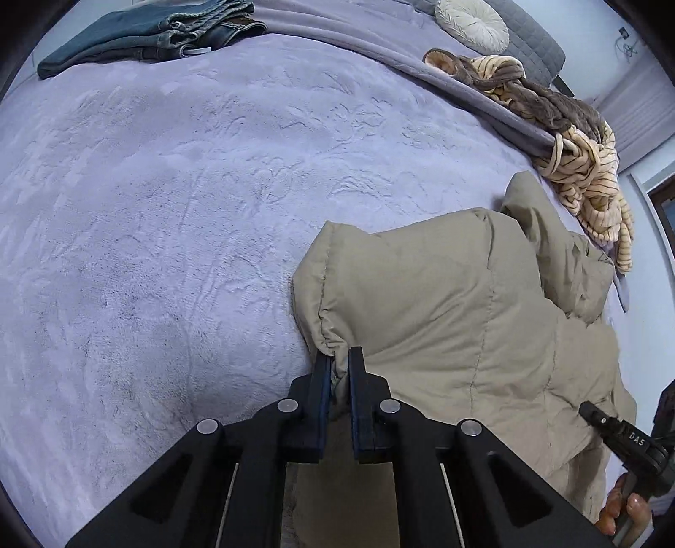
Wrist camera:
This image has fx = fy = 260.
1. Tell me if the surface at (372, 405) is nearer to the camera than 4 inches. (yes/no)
Yes
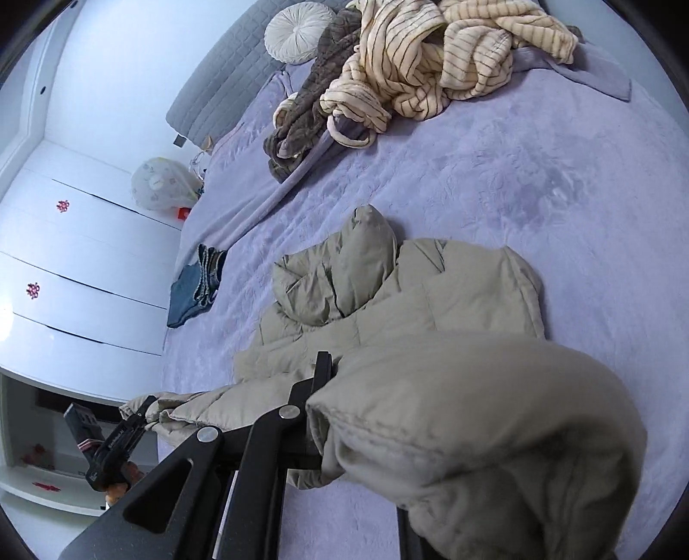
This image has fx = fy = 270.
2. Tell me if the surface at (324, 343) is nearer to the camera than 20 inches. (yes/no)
Yes
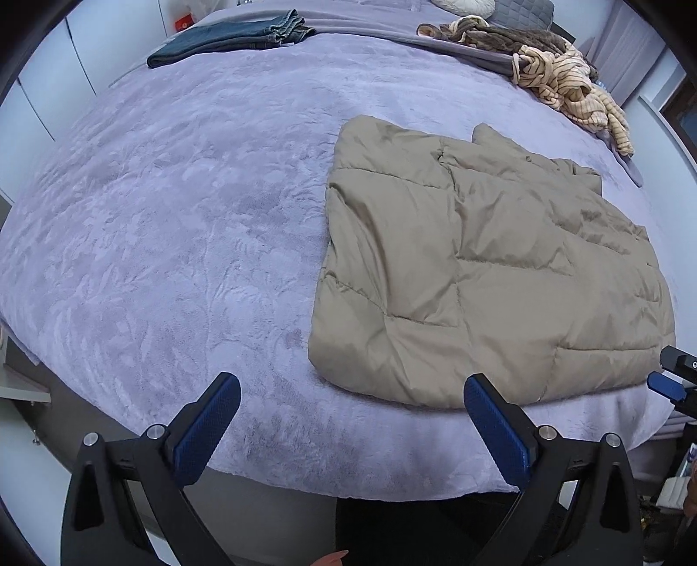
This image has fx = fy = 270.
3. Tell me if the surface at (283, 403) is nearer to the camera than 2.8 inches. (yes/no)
No
